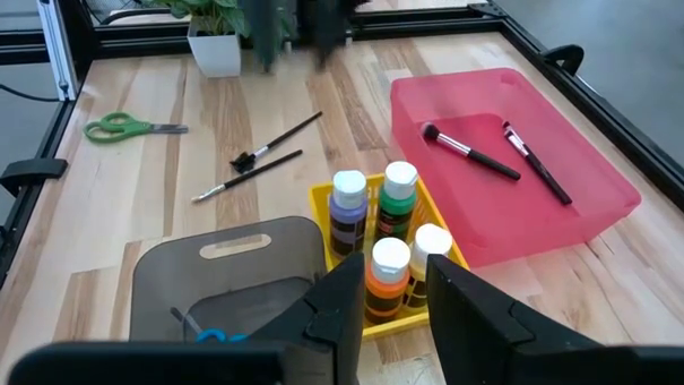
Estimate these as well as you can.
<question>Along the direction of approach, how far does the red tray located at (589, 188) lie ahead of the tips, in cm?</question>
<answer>~30 cm</answer>
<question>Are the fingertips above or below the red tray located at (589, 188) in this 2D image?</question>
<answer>below</answer>
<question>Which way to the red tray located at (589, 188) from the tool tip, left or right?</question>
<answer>right</answer>
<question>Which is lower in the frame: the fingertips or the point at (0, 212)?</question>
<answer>the fingertips</answer>
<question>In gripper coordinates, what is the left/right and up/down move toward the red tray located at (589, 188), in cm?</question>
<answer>right: 25 cm, down: 7 cm</answer>
